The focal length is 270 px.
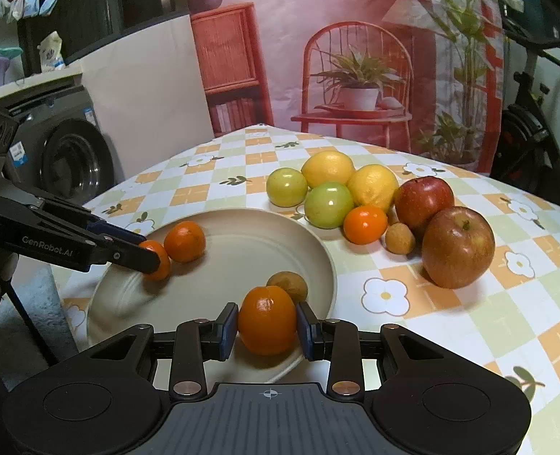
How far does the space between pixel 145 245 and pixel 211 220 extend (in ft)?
0.262

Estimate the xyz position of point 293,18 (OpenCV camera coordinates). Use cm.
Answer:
(5.3, -67.5, 67.7)

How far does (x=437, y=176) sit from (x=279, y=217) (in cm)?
28.0

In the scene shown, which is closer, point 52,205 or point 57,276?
point 52,205

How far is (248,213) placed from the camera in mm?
263

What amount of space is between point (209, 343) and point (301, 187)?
0.753 ft

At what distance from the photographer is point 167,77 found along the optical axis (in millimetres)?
1004

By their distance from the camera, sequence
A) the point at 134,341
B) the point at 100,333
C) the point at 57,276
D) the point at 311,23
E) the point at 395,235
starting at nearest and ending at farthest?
the point at 134,341, the point at 100,333, the point at 395,235, the point at 57,276, the point at 311,23

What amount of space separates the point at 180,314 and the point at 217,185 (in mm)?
237

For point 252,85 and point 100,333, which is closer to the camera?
point 100,333

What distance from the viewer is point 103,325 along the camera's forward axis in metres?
0.166

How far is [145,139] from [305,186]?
1.160 m

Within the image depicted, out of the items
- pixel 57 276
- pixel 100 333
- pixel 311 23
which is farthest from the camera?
pixel 311 23

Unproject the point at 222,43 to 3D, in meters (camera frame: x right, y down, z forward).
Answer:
(-0.177, -0.598, 0.711)

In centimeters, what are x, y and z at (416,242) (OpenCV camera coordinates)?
(12.6, 1.2, 22.7)

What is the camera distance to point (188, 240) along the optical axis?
0.729 ft

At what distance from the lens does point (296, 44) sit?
2.396 ft

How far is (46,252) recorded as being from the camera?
0.110 meters

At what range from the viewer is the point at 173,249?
0.718 feet

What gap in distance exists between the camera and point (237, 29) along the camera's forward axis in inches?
26.98

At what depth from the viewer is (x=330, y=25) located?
69.1 centimetres

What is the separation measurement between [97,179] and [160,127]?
0.390 m

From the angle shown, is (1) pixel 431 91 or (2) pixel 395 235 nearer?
(2) pixel 395 235
